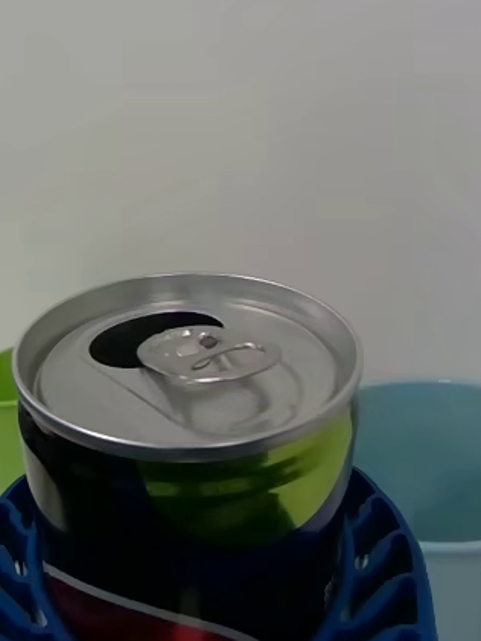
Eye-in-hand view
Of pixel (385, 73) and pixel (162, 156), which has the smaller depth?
pixel (385, 73)
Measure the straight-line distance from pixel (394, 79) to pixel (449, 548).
10.6 inches
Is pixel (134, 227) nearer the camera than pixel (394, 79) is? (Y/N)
N
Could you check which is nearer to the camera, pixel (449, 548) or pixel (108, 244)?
pixel (449, 548)
